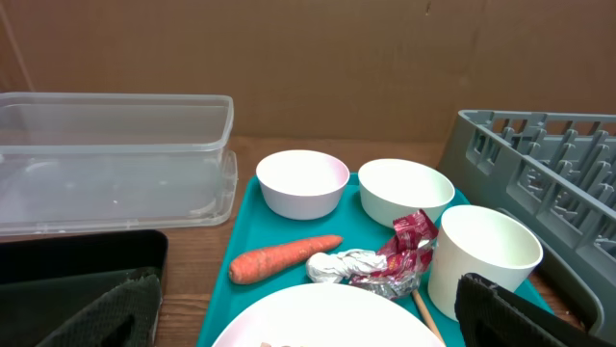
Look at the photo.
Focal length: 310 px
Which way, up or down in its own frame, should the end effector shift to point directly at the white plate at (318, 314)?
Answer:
down
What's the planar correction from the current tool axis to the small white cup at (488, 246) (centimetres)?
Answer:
right 16.5 centimetres; down 11.2 centimetres
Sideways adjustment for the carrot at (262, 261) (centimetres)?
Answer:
left 4.3 centimetres
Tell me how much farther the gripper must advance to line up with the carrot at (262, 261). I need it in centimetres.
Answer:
roughly 15.6 centimetres
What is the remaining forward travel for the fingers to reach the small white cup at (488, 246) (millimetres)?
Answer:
roughly 156 millimetres
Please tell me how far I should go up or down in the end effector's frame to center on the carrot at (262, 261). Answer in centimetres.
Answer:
down 13.0 centimetres
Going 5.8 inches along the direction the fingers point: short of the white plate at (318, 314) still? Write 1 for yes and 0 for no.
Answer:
0
